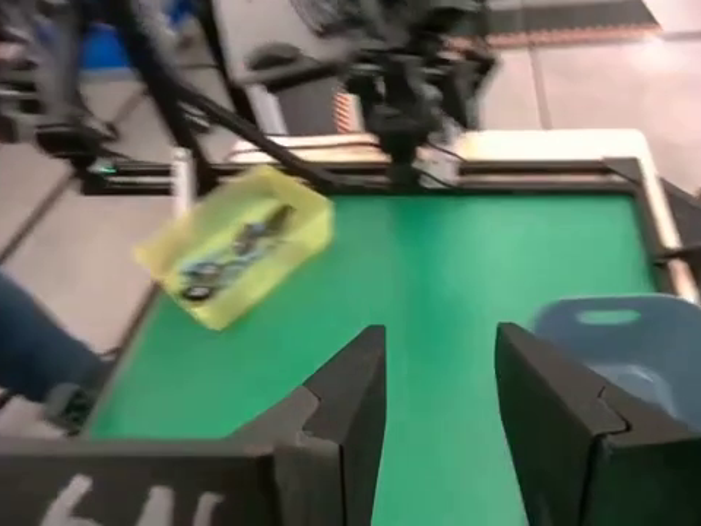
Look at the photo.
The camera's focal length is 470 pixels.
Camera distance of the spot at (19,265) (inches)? 82.6 in
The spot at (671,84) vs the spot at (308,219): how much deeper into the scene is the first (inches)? 61.7 in
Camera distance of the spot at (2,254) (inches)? 84.7 in
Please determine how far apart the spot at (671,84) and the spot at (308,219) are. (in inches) 98.0 in
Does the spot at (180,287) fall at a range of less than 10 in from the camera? no
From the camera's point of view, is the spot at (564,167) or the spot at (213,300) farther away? the spot at (564,167)
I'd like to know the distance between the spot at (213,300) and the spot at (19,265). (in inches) 74.2 in
